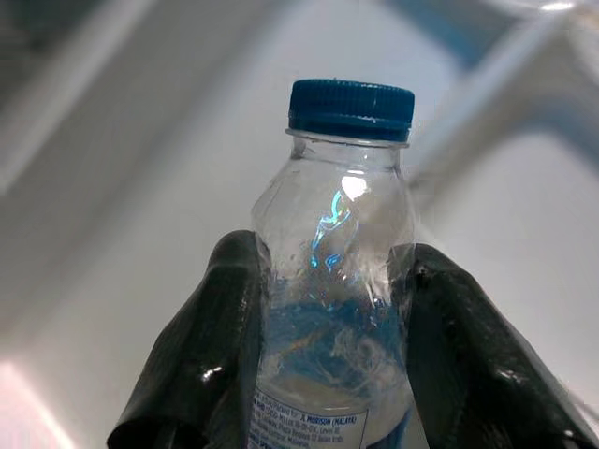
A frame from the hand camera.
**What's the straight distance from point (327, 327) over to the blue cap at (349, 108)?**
They're about 4.7 centimetres apart.

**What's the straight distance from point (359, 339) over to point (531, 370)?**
They're about 3.3 centimetres apart.

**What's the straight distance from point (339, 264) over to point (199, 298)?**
They're about 3.1 centimetres apart.

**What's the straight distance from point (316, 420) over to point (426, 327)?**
They're about 3.2 centimetres apart.

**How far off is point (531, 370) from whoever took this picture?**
Somewhere near 5.8 centimetres.

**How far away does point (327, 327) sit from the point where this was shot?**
Around 8.3 centimetres.

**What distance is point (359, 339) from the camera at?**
8.3 centimetres from the camera.

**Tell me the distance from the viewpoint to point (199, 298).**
I'd estimate 6.7 centimetres.

